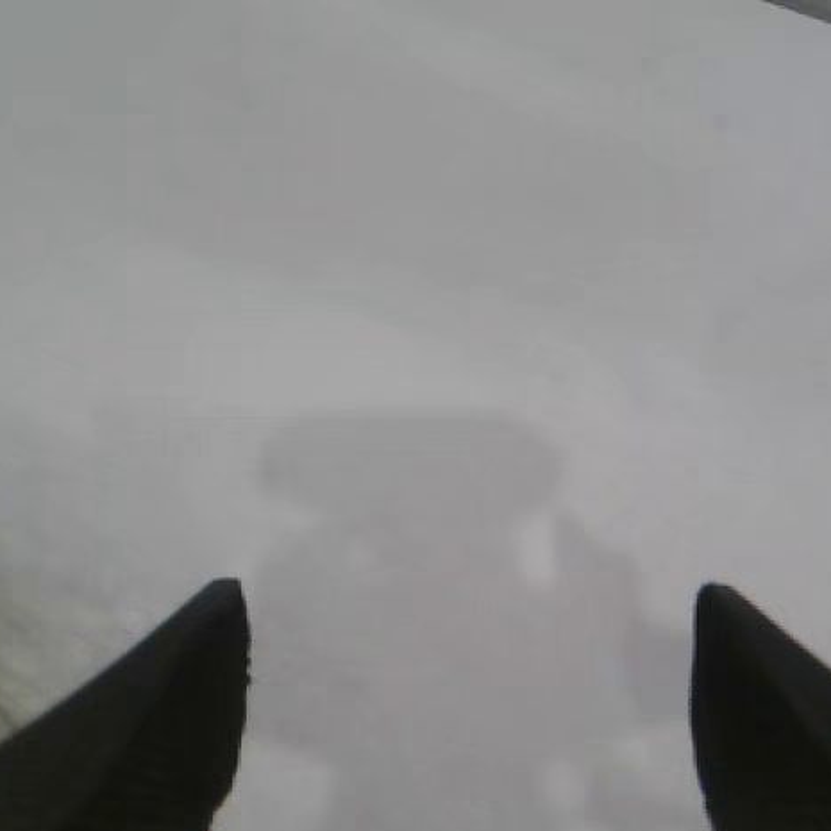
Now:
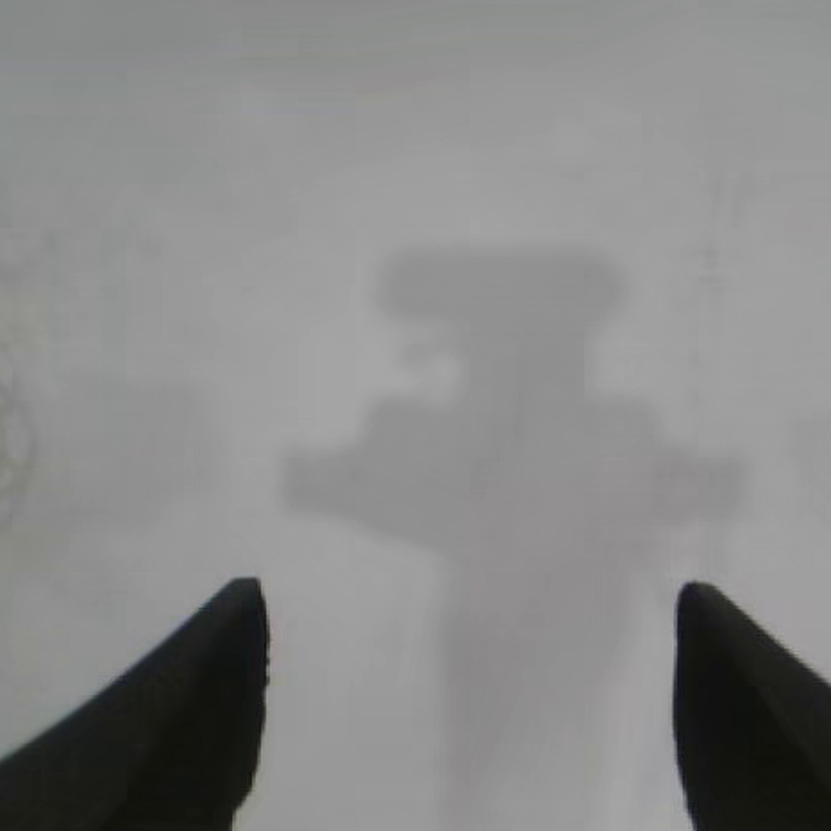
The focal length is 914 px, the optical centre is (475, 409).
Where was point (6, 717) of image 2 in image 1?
out of view
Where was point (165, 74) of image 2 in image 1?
[387, 528]
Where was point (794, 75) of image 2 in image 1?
out of view
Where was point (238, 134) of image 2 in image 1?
[456, 623]
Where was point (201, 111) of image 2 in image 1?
[418, 584]
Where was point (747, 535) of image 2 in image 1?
out of view
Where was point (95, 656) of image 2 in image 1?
out of view
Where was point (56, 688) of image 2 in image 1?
out of view
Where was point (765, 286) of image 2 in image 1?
out of view
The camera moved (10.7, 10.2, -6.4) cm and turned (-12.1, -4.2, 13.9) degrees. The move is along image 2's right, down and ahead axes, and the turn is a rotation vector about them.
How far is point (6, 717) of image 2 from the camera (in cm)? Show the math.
Same point in image 1: out of view, so can't triangulate
Depth ≈ 34.4 cm
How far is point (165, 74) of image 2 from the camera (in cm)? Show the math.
Same point in image 1: (387, 528)
Lens distortion: small
With the camera's turn undone = (387, 528) rotated by (12.1, 4.2, -13.9) degrees = (462, 345)
Parallax in x = 462 − 165 = 297 px
Pixels from centre = 462 − 475 = -13 px
Depth = (focal length × move right − pixels from centre × move ahead) ÷ parallax = (914 × 10.7 − (-13) × (-6.4)) ÷ 297 = (9779.8 − 83.2) ÷ 297 = 9696.6 ÷ 297 = 32.6 cm
